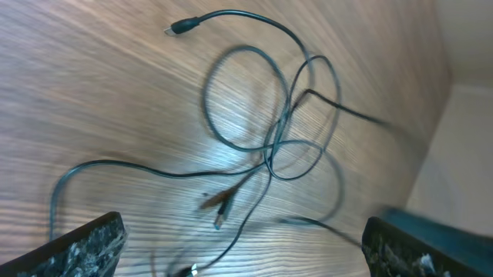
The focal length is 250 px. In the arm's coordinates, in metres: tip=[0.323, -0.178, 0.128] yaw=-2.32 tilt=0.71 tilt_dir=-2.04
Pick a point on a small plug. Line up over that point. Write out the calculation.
Small plug: at (182, 26)
Spot straight below the gripper: (133, 142)
Offset right in the picture: about 0.046 m
Offset up in the picture: about 0.090 m
Picture right, in the arm's axes = (cos(yaw), sin(yaw)) = (cos(-2.32), sin(-2.32)) = (-0.681, -0.732)
Picture up, in the arm's axes = (-sin(yaw), cos(yaw)) = (0.732, -0.681)
Move = offset right * picture right + offset up * picture up = 0.046 * (-0.681, -0.732) + 0.090 * (0.732, -0.681) = (0.035, -0.095) m
Target = tip + move = (0.323, -0.178) + (0.035, -0.095) = (0.358, -0.273) m
Length of the move = sqrt(0.035^2 + (-0.095)^2) = 0.101 m
Lined up already (within 0.02 m)? 0.101 >= 0.02, so no
